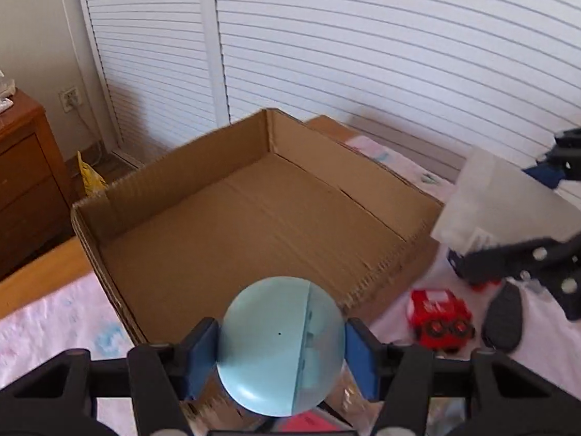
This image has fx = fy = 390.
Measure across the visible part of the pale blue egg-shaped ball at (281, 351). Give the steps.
True size ≈ 5.4 cm
Edges: (274, 417), (289, 276)
Apparent size = sqrt((289 - 274)^2 + (417 - 276)^2) = 142 px
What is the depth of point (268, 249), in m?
0.36
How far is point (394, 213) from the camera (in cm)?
35.1
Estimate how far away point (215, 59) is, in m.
0.77
